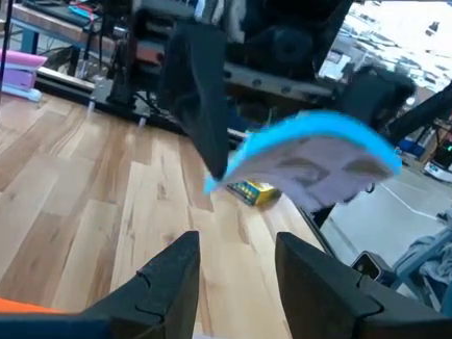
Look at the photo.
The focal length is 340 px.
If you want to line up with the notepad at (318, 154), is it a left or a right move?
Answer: Should be right.
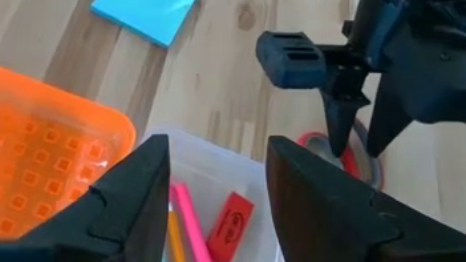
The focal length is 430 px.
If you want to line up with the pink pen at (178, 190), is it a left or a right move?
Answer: Should be left.
